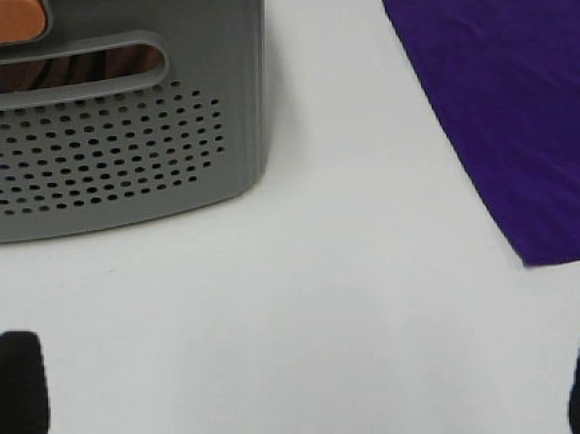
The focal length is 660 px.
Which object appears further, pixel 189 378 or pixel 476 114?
pixel 476 114

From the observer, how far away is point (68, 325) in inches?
15.77

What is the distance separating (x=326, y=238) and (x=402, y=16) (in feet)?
0.860

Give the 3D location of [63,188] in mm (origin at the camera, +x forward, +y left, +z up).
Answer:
(404, 137, 17)

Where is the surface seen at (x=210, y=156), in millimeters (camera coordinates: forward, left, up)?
(420, 50, 38)

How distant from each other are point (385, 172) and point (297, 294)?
121 mm

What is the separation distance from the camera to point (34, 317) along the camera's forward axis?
0.405m

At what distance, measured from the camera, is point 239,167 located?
43.9cm

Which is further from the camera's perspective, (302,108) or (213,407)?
(302,108)

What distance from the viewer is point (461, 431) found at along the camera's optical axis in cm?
35.6

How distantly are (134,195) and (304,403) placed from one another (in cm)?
17.0

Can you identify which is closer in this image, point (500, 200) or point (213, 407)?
point (213, 407)

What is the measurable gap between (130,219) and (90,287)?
5.2 cm

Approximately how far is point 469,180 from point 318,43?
7.58 inches

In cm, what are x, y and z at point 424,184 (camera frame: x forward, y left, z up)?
(46.8, -9.6, 2.3)

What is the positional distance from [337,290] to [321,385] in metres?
0.064

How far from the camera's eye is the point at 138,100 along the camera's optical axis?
364 millimetres

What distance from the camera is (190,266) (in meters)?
0.426

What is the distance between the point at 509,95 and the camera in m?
0.524

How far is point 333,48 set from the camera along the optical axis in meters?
0.567

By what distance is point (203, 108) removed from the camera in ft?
1.261
